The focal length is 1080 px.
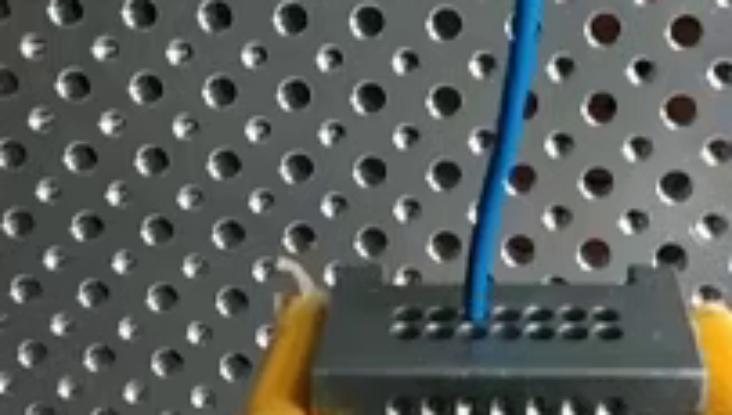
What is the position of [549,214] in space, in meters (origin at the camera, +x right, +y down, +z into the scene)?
(0.049, 0.002, 0.285)

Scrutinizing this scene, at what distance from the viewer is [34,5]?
0.30 meters

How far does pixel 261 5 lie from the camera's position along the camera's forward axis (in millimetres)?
282

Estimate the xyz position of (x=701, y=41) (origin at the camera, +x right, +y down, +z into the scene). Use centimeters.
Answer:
(8.3, -4.1, 26.0)

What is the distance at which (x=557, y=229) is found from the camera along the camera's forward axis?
283 mm

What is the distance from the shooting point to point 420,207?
0.29 metres

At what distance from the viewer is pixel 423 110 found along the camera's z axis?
0.28 metres

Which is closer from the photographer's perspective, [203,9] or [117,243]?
[203,9]

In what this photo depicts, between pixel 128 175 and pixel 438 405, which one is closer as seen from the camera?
pixel 438 405

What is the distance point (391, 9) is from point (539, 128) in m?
0.05

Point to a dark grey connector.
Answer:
(506, 344)

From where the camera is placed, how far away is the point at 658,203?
0.28 metres

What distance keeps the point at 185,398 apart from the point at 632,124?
151 mm

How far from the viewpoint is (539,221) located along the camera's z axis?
283 millimetres

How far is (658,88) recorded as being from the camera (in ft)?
0.87

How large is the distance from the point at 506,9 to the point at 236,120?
78 millimetres

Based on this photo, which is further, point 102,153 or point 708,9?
point 102,153

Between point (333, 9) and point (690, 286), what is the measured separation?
4.64 inches
